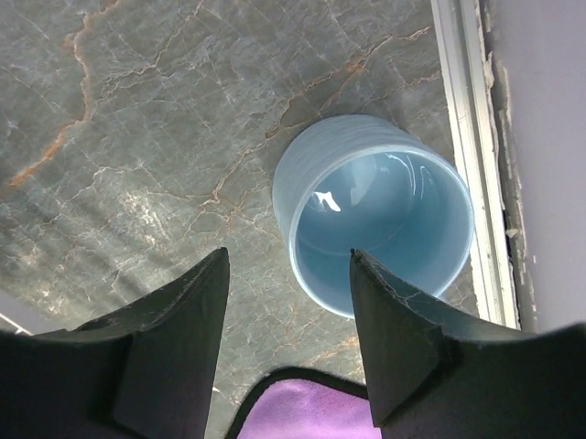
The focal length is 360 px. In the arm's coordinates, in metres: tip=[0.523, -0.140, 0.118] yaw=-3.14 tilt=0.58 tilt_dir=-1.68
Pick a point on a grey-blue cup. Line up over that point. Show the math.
Grey-blue cup: pixel (359, 185)
Spot straight below the gripper: (285, 243)
Error right in the picture: about 0.056 m
Error up in the picture: about 0.010 m
Picture right, in the arm's axes = (cos(yaw), sin(yaw)) = (cos(-3.14), sin(-3.14)) = (-1.000, -0.002)
Picture up, in the arm's axes = (-sin(yaw), cos(yaw)) = (0.002, -1.000)
Move = error right * picture right + error up * picture up = 0.056 * (-1.000, -0.002) + 0.010 * (0.002, -1.000) = (-0.056, -0.010) m
Goal = tip + move = (0.523, -0.140) + (-0.056, -0.010) = (0.467, -0.150) m
Distance to move = sqrt((-0.056)^2 + (-0.010)^2) = 0.057 m
Lined up before the move (within 0.02 m)? 0.057 >= 0.02, so no
